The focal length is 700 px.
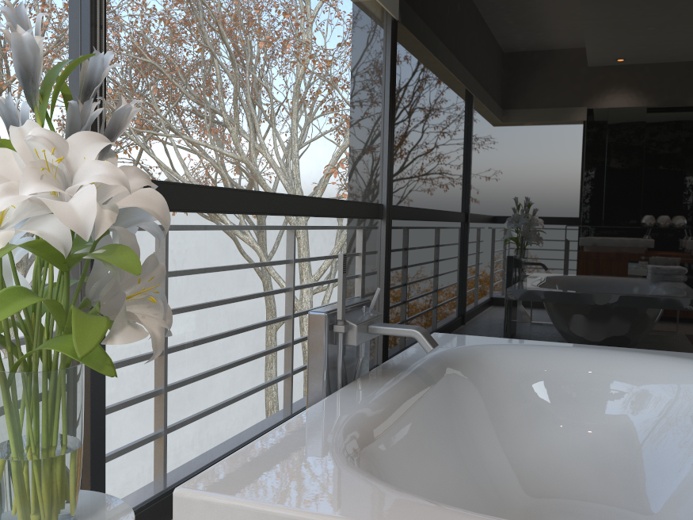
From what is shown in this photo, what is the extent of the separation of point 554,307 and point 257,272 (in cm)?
1378

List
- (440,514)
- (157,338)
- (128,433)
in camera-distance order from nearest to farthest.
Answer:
(157,338)
(440,514)
(128,433)

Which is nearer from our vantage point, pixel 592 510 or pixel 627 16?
pixel 592 510

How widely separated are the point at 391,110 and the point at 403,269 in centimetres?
96

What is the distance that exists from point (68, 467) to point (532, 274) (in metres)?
3.31

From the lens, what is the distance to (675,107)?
3732 mm

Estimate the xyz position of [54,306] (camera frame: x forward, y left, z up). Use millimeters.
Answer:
(1005, 422, -67)

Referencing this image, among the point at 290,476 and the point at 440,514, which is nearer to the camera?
the point at 440,514

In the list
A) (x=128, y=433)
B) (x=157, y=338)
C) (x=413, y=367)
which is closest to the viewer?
(x=157, y=338)

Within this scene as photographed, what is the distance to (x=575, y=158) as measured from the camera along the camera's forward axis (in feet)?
12.8

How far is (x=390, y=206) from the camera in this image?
169 inches

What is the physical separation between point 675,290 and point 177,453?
2.68 m

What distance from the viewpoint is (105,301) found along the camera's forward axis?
1.04 metres

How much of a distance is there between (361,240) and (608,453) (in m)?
4.72

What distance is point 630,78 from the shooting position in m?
3.80

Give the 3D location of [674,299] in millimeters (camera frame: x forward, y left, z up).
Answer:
(3770, -1746, -209)

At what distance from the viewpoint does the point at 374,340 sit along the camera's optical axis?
727 cm

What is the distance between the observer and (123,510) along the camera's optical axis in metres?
1.17

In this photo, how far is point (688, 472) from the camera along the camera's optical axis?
2309 millimetres

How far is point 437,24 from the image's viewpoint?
13.6 ft

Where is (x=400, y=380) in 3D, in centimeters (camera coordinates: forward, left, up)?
(210, -16, -36)

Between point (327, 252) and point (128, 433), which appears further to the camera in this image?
point (327, 252)

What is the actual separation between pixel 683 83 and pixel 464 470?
2591 mm
